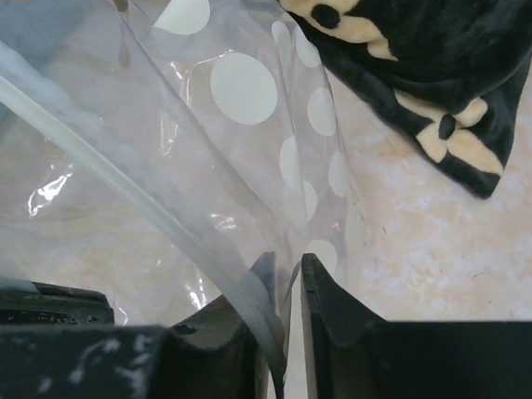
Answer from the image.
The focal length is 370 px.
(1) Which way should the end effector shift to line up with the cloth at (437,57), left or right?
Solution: Right.
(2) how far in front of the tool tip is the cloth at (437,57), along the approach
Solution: 24.4 centimetres.
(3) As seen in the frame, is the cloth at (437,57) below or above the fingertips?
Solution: Above.
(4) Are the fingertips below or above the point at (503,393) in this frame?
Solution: Above.
